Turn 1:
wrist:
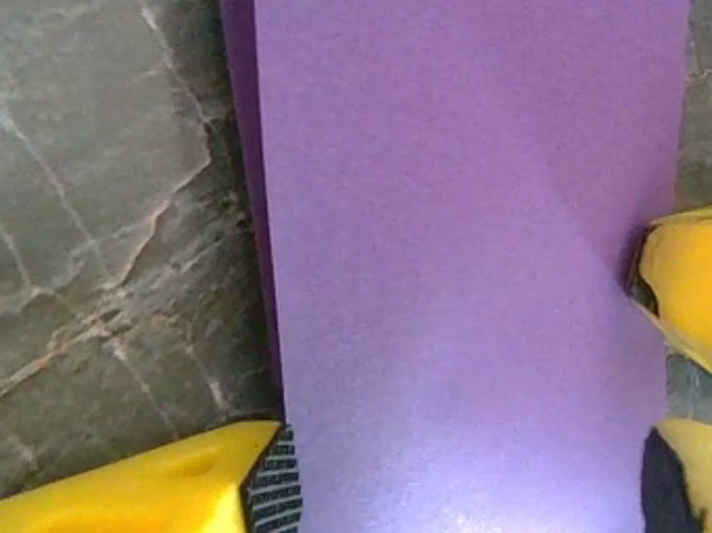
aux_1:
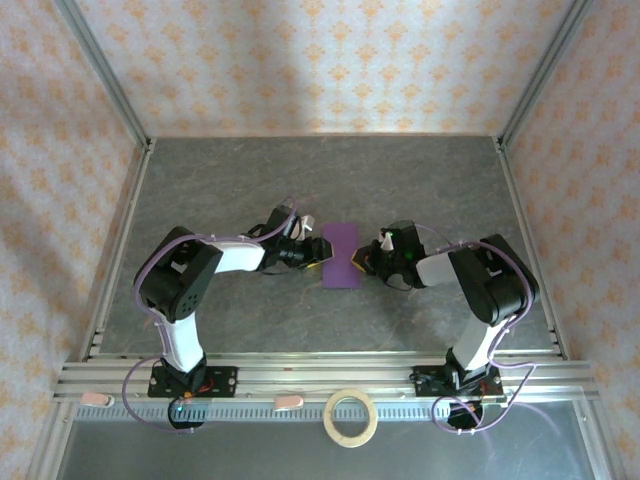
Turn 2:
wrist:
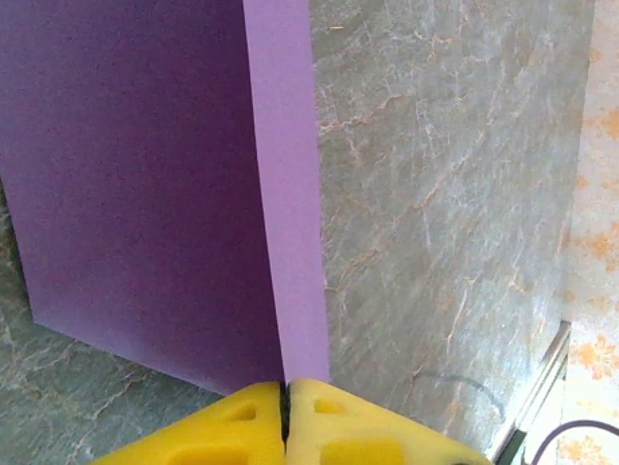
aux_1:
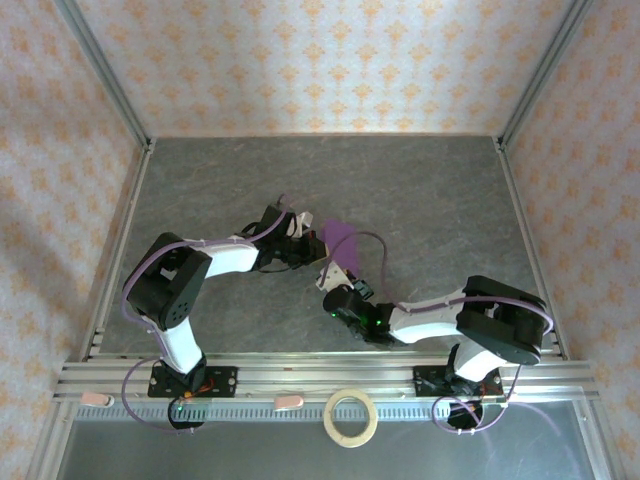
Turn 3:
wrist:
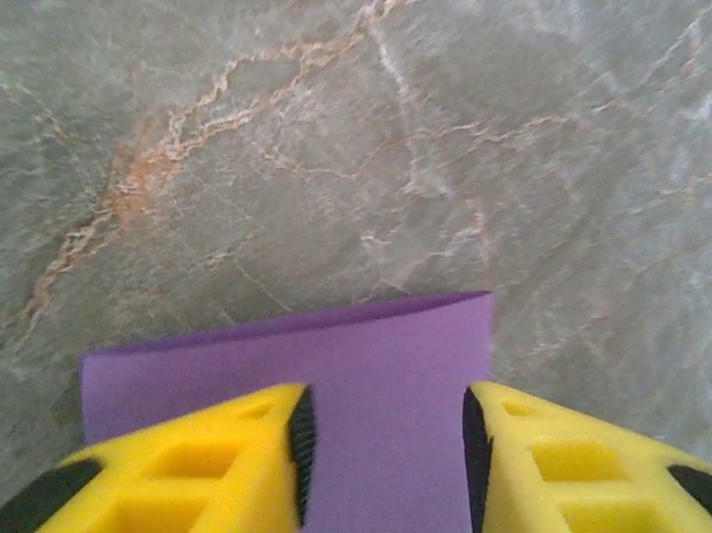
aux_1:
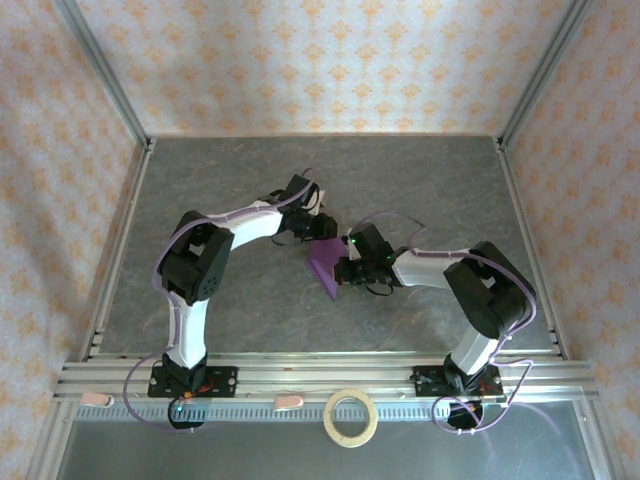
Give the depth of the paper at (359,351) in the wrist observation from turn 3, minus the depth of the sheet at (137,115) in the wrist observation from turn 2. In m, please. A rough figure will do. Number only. 0.04
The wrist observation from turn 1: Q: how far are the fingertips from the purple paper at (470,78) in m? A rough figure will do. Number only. 0.05
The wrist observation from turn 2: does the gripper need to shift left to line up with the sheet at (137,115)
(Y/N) Y
